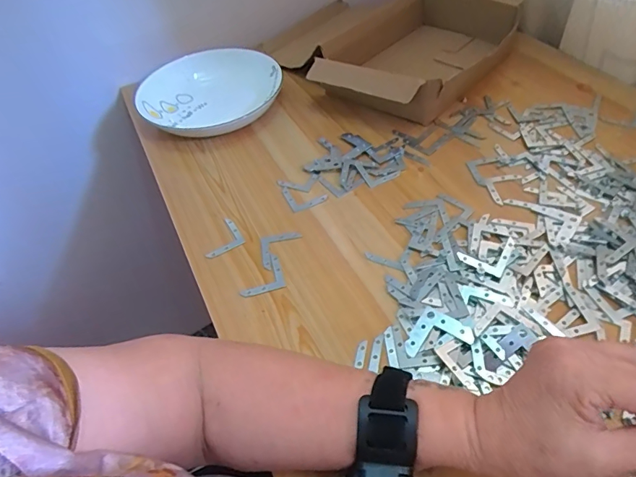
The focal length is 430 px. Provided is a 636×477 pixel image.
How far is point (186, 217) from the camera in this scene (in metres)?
0.48

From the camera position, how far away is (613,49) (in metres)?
0.59

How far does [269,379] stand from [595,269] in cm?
30.7

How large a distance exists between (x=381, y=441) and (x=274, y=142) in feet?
1.37

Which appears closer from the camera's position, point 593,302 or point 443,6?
point 593,302

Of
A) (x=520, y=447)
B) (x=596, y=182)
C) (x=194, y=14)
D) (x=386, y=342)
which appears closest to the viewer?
(x=520, y=447)

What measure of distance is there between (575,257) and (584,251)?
1.2 cm

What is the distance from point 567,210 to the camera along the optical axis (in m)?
0.43

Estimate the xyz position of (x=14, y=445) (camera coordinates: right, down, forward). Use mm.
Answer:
(-116, 79, 168)

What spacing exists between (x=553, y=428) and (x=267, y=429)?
0.16 m

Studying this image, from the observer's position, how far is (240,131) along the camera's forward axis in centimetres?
57.1

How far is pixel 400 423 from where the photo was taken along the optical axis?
0.826 feet

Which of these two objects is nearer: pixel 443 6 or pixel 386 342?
pixel 386 342

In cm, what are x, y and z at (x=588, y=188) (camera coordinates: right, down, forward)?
(29.0, -5.3, 45.1)

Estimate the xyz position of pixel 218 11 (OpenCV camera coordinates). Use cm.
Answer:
(-15.4, -35.2, 67.1)

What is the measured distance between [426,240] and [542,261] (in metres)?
0.11

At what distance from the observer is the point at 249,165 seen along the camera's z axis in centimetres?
54.2

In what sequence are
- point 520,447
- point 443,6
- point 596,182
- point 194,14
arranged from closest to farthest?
1. point 520,447
2. point 596,182
3. point 194,14
4. point 443,6

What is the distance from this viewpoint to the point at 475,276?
38.4 centimetres

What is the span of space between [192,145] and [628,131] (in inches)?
21.49

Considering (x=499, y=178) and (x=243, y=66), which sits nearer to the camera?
(x=499, y=178)

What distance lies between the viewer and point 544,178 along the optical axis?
467 mm

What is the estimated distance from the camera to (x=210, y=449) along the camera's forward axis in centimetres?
28.2
